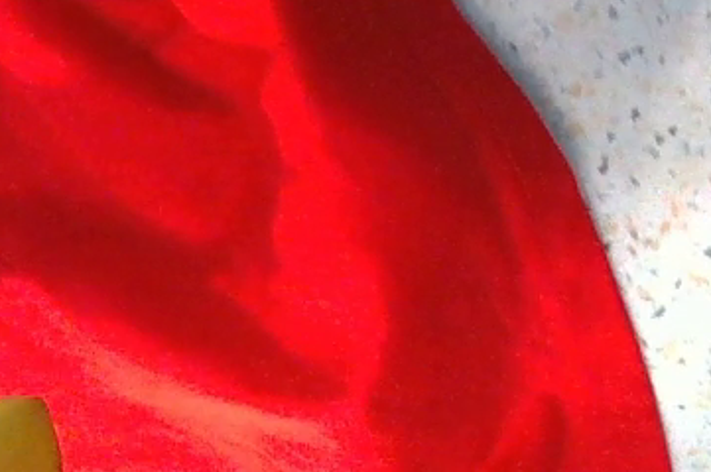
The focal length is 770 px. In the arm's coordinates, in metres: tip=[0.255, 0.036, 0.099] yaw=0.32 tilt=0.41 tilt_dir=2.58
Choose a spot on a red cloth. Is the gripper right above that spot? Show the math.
Red cloth: pixel (144, 138)
Spot straight below the gripper: (499, 252)
Offset right in the picture ≈ -0.088 m
Offset up in the picture ≈ 0.024 m
Picture right, in the arm's axes = (cos(yaw), sin(yaw)) = (cos(0.32), sin(0.32)) = (0.949, 0.315)
Picture up, in the arm's axes = (-sin(yaw), cos(yaw)) = (-0.315, 0.949)
Move = offset right × picture right + offset up × picture up = -0.088 × (0.949, 0.315) + 0.024 × (-0.315, 0.949) = (-0.091, -0.005) m
Goal = tip + move = (0.255, 0.036) + (-0.091, -0.005) = (0.164, 0.031) m
Distance to move = √((-0.091)² + (-0.005)²) = 0.091 m
Lined up (within 0.02 m)? 0.091 ≥ 0.02, so no
